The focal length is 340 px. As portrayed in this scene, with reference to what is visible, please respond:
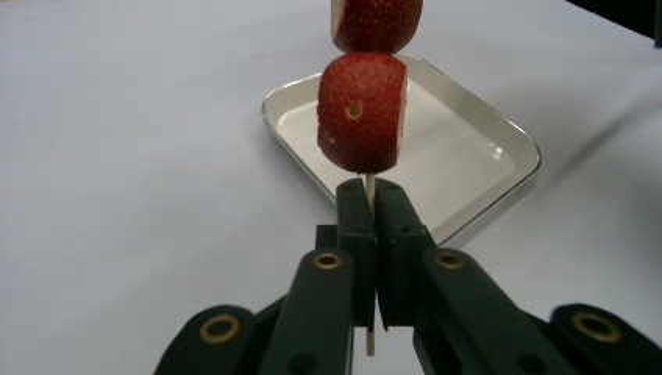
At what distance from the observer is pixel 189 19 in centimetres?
31.3

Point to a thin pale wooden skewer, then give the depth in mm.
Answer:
(370,188), 96 mm

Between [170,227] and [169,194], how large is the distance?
0.023 meters

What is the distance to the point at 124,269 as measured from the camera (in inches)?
6.51

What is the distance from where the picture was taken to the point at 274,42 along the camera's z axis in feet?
1.002

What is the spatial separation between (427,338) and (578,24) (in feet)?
1.623

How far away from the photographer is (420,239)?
0.251 feet

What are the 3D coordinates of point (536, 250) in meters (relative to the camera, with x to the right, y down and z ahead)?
(0.121, 0.037, 0.199)

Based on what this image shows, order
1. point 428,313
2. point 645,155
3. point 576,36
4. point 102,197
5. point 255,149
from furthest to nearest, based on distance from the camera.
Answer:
point 576,36 → point 645,155 → point 255,149 → point 102,197 → point 428,313

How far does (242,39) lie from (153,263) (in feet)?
0.709

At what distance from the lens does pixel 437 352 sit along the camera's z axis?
0.067 meters

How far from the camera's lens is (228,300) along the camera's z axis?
162 millimetres

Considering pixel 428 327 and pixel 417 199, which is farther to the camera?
pixel 417 199

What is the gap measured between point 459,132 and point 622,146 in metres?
0.139

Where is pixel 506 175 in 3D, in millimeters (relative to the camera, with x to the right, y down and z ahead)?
(121, -8, 232)

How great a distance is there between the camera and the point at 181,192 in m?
0.196

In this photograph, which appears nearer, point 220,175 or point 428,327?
point 428,327

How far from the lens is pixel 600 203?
229mm
